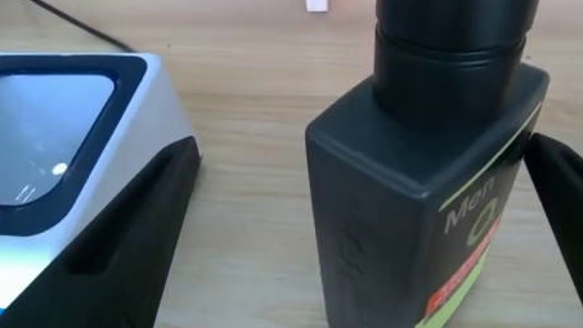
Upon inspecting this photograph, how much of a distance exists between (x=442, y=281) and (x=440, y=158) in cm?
4.3

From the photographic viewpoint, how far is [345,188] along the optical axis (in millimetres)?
93

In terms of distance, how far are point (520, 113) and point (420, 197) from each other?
36mm

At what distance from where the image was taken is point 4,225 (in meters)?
0.140

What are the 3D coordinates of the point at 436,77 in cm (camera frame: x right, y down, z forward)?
(2.9, -1.7, 8.0)

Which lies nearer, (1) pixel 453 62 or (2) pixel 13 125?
(1) pixel 453 62

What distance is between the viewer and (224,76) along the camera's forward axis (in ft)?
0.940

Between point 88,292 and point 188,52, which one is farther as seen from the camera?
point 188,52

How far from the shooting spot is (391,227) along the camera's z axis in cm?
8.9

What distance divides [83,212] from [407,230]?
106 mm

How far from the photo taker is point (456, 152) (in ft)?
0.271

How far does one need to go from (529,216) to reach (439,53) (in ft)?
0.430

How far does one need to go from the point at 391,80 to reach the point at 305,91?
176 mm

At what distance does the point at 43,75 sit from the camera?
0.193 m

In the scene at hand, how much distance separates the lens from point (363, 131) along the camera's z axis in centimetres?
9.0

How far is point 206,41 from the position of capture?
12.74 inches

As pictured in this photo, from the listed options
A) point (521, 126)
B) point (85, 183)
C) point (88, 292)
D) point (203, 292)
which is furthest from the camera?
point (203, 292)

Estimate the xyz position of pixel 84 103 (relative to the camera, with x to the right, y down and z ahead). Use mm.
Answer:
(-88, -26, 190)

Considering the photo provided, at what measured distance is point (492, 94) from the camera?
0.083 m

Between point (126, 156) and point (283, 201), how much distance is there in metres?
0.071

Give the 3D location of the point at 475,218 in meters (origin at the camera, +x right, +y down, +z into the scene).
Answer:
(0.047, 0.014, 0.102)

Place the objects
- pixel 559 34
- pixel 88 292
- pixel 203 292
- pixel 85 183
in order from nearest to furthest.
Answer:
pixel 88 292 < pixel 85 183 < pixel 203 292 < pixel 559 34

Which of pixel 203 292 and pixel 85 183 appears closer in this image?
pixel 85 183
